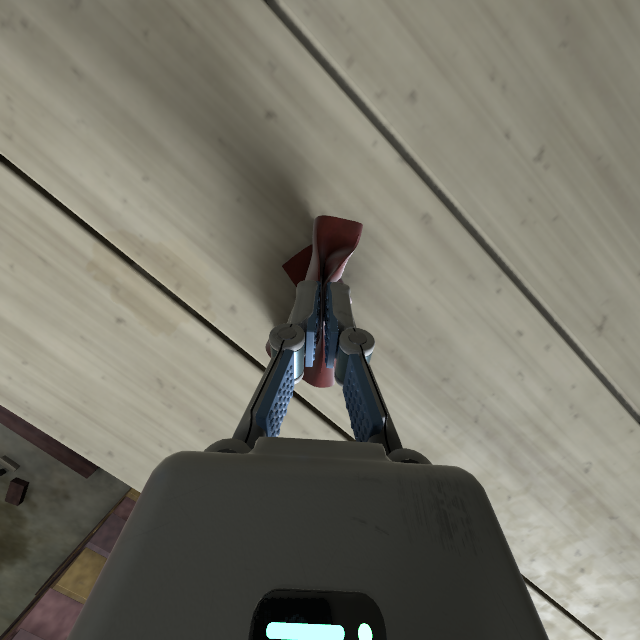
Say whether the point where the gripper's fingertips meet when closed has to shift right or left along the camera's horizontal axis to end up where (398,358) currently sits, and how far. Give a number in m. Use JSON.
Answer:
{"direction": "right", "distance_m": 0.068}

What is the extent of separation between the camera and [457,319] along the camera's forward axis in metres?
0.205

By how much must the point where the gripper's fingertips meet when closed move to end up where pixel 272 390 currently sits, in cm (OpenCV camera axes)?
(-1.7, 2.7, -5.5)

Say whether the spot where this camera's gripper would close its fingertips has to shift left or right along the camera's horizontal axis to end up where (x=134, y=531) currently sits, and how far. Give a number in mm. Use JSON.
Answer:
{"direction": "left", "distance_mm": 33}

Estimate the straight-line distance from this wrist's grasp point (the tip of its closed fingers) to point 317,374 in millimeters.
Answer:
38

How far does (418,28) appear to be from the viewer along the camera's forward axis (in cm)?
15.6

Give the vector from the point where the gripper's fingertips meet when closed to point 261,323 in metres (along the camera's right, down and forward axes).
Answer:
(-0.051, 0.007, 0.071)

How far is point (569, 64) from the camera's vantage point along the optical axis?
0.161 metres

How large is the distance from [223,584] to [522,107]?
0.273m

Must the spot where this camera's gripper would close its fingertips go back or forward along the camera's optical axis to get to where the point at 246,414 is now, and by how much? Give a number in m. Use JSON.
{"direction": "back", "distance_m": 0.055}

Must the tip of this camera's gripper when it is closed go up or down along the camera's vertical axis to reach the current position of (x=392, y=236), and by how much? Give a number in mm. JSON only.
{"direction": "up", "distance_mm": 60}

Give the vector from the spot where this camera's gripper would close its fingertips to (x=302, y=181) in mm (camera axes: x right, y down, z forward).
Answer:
(-14, -98, 43)

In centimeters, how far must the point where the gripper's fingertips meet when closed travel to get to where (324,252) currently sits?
4.1

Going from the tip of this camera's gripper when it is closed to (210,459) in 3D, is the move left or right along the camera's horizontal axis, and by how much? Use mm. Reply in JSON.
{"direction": "left", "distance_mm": 24}

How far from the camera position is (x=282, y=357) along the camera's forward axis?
9.3cm

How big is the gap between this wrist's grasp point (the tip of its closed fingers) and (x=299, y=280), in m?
0.068

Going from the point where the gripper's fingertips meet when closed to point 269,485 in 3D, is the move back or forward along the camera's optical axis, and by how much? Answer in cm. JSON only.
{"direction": "back", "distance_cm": 8.9}

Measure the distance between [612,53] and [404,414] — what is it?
0.292 meters

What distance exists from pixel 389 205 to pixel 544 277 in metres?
0.138

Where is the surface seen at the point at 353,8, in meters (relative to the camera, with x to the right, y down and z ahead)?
(0.021, -0.196, 0.154)
